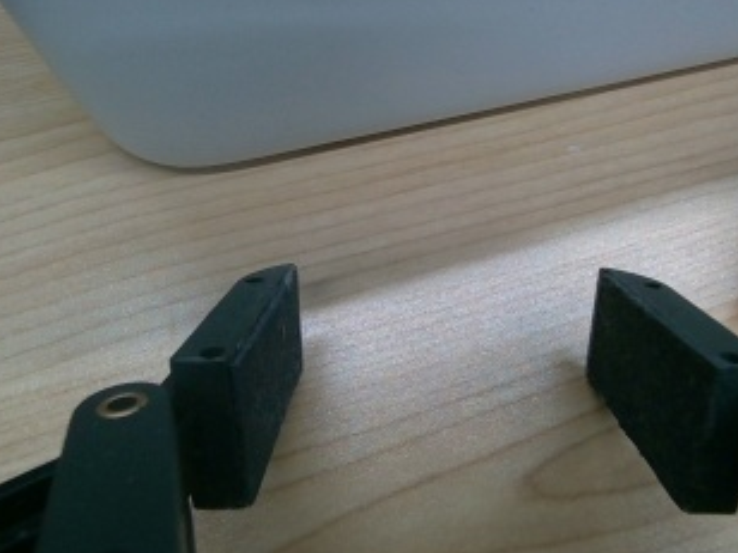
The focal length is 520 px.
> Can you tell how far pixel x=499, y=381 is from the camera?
10.6 cm
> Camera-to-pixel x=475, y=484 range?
9.6 cm
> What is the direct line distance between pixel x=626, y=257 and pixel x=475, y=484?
6.4 cm
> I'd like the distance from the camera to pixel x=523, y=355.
10.8 cm
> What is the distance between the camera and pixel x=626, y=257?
11.9 cm
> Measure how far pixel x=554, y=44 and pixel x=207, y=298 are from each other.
10.2 cm
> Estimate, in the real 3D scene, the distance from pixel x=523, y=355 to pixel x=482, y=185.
4.6 cm
